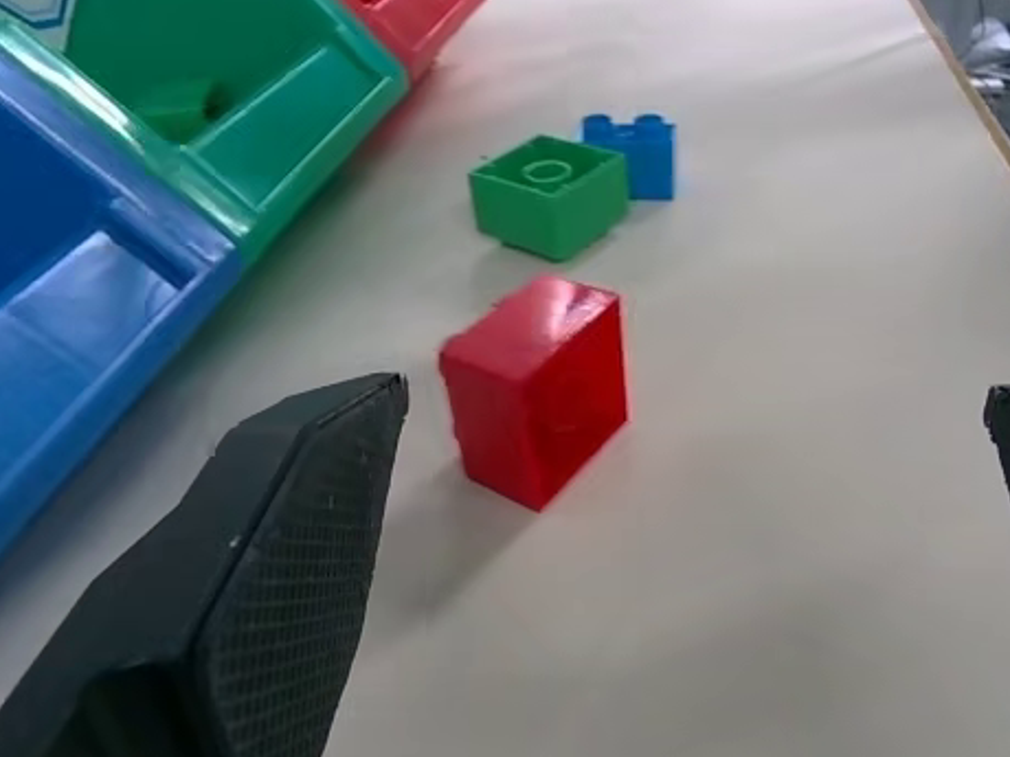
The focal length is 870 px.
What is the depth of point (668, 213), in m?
0.266
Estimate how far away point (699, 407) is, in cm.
18.8
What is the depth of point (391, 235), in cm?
26.4
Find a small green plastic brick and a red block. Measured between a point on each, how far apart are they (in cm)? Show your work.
Small green plastic brick: pixel (545, 198), depth: about 23.7 cm
Red block: pixel (536, 385), depth: about 15.5 cm
Difference in the image plane: about 4.8 cm
Depth difference = 23.7 - 15.5 = 8.2 cm
Total distance = sqrt(difference in the image plane^2 + depth difference^2) = sqrt(4.8^2 + 8.2^2) = 9.5 cm
